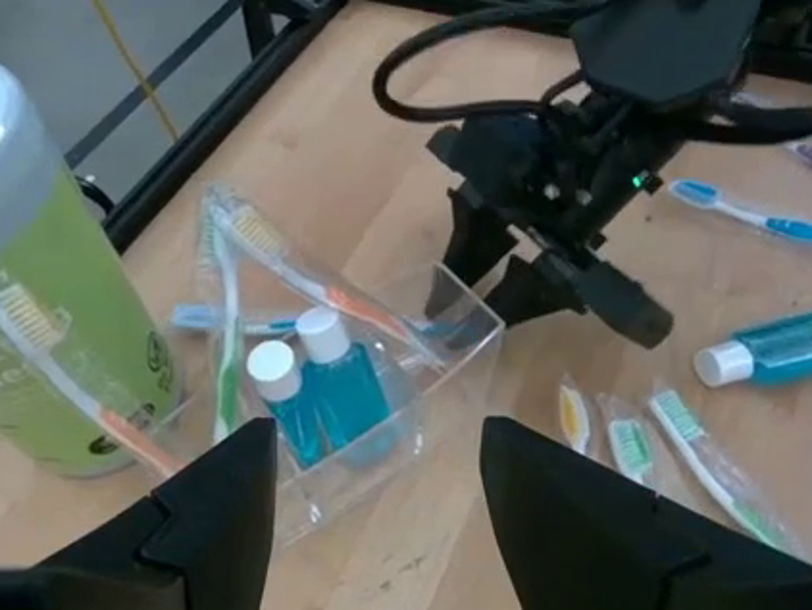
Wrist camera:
Is the small blue bottle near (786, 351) over to the right of my hand? Yes
Going from the white cap near (722, 360) to the small blue bottle near (786, 351), what are the camera-frame left/right, up/down and forward/back distances? I need it in inches. 1.5 inches right, 0.2 inches up and 0.1 inches forward
